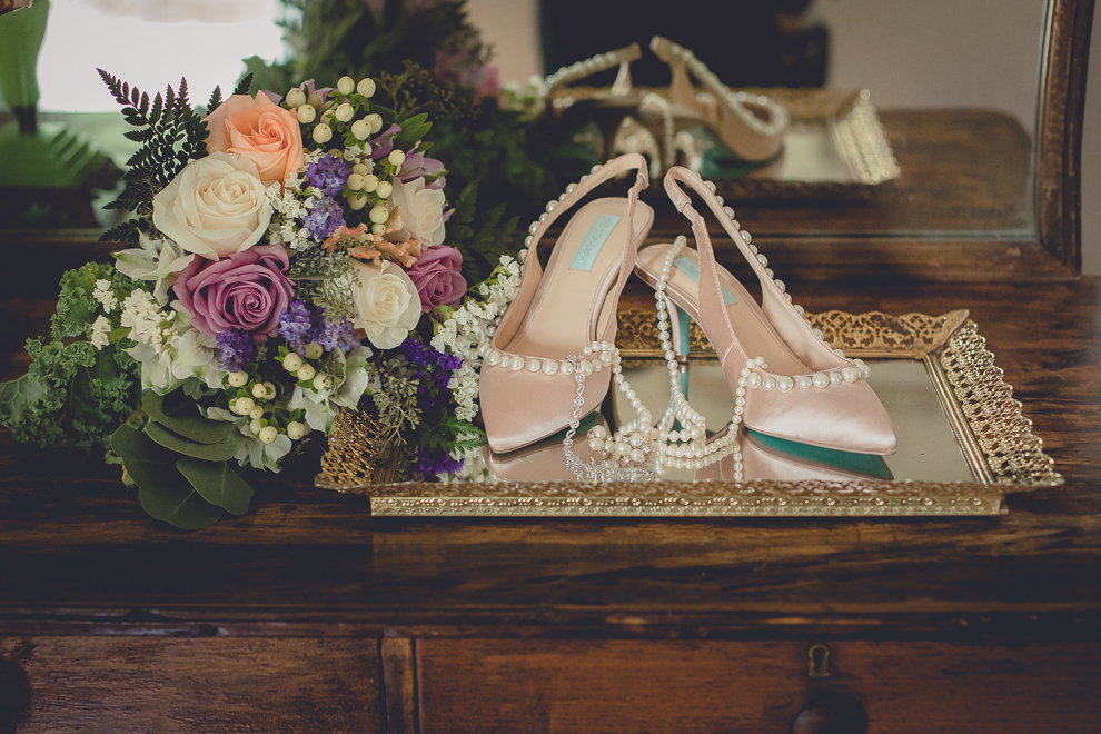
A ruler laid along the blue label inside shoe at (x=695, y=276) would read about 5 cm.
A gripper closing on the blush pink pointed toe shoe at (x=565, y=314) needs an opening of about 6 cm.
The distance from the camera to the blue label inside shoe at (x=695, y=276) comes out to 64 cm.
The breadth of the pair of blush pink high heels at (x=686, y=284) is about 23 cm.
